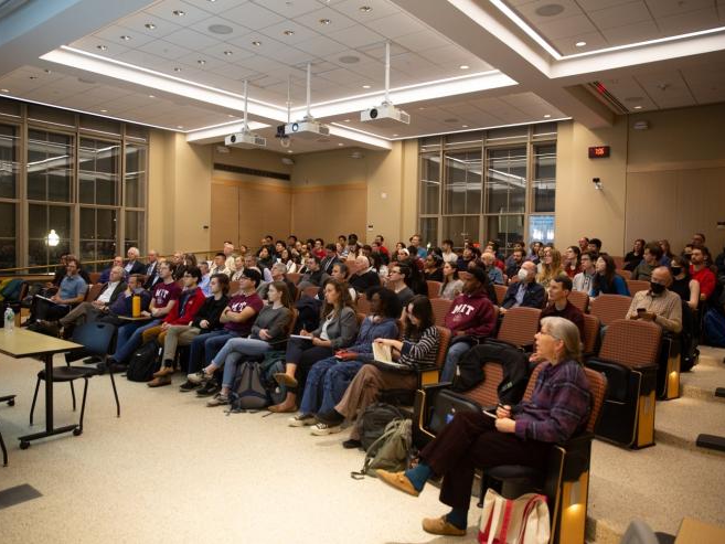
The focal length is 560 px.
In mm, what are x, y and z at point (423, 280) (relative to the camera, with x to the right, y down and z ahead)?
(743, 108, 6886)

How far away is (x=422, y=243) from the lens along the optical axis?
14.4 meters

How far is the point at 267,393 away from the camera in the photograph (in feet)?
17.0

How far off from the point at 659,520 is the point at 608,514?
25 cm

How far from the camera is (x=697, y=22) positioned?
21.9 ft

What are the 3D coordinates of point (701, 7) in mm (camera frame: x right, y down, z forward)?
(3778, -2953, 6270)

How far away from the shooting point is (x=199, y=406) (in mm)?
5244

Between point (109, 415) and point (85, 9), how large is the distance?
4370mm

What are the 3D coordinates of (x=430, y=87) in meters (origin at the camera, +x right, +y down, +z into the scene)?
(1.19, -3.20, 9.76)

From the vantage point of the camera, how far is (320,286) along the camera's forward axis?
26.4ft

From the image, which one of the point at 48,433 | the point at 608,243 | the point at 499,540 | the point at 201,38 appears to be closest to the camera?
the point at 499,540

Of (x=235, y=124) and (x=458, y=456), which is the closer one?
(x=458, y=456)

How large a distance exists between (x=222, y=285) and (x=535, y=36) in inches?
200

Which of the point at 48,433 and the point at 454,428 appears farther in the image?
the point at 48,433

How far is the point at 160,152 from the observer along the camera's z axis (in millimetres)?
13997

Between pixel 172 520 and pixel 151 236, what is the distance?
1179cm

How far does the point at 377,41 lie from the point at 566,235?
6157mm

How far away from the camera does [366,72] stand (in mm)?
9070

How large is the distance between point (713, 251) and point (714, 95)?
9.08ft

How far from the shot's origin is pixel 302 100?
11.0m

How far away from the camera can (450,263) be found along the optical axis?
651cm

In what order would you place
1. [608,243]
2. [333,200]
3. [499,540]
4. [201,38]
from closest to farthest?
[499,540] → [201,38] → [608,243] → [333,200]

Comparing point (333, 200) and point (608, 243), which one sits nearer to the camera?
point (608, 243)
